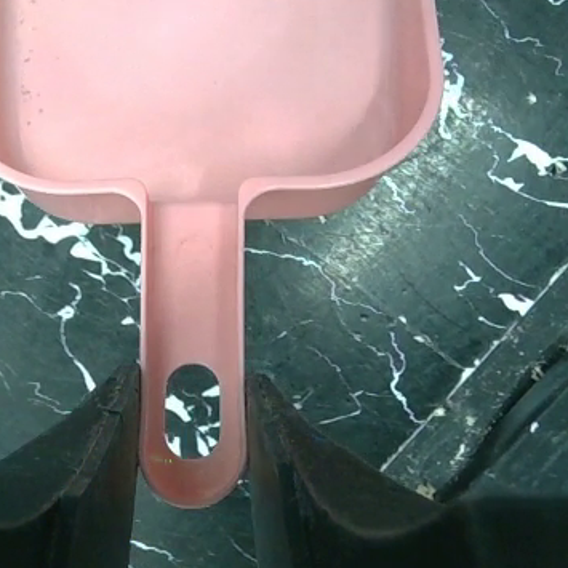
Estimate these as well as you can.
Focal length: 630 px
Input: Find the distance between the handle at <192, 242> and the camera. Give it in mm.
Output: Around 155 mm.
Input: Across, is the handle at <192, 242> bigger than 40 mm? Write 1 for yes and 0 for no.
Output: 0
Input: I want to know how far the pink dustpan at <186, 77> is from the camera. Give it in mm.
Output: The camera is 176 mm from the pink dustpan at <186, 77>.
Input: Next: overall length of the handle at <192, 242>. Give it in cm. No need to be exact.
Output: I'd put the handle at <192, 242> at 7 cm.
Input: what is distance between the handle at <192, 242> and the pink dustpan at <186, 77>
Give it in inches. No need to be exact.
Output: roughly 2 in
